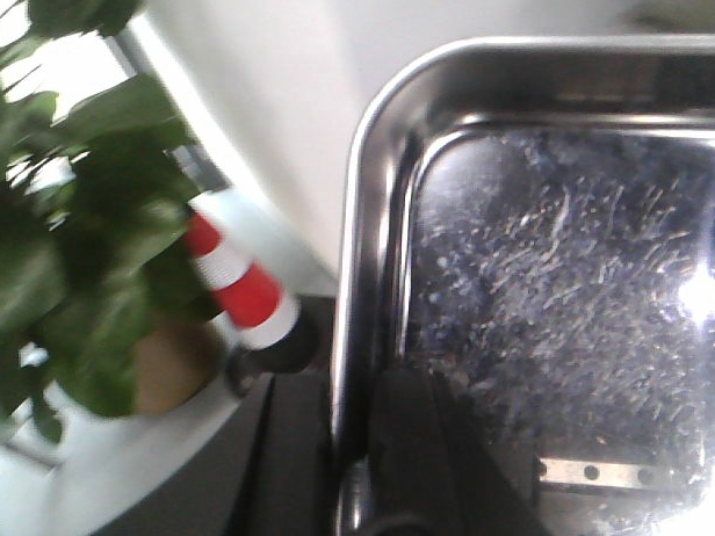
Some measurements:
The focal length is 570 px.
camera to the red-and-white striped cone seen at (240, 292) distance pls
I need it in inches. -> The red-and-white striped cone seen at (240, 292) sits about 39.6 inches away.
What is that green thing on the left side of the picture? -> A leafy plant
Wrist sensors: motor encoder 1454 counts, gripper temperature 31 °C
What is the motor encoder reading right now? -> The motor encoder reads 1454 counts.
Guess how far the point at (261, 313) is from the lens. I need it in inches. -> Around 41.0 inches.
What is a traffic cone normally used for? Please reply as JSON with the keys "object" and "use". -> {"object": "traffic cone", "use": "warning people of hazards and guiding traffic"}
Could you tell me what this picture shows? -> A close view of a shiny, dark metal tray-like object with a raised rim, with dark gripper fingers at the bottom and a blurry leafy plant and a red-and-white striped object on the left.
